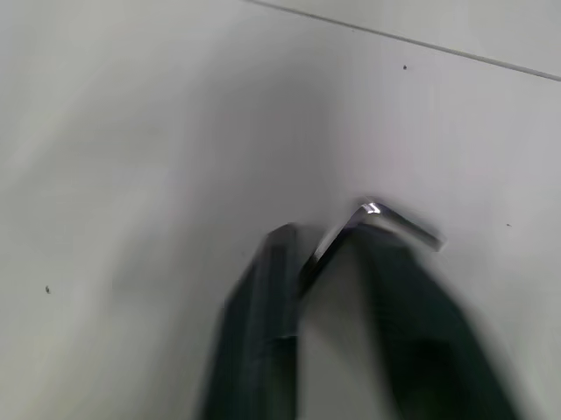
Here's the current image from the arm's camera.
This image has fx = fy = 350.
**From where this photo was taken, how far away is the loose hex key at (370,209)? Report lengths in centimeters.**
Looks like 10.3 centimeters.

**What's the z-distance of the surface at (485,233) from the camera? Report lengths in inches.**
The surface at (485,233) sits about 3.9 inches away.

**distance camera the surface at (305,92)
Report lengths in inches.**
The surface at (305,92) sits about 4.6 inches away.

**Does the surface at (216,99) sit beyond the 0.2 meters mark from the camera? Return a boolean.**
false

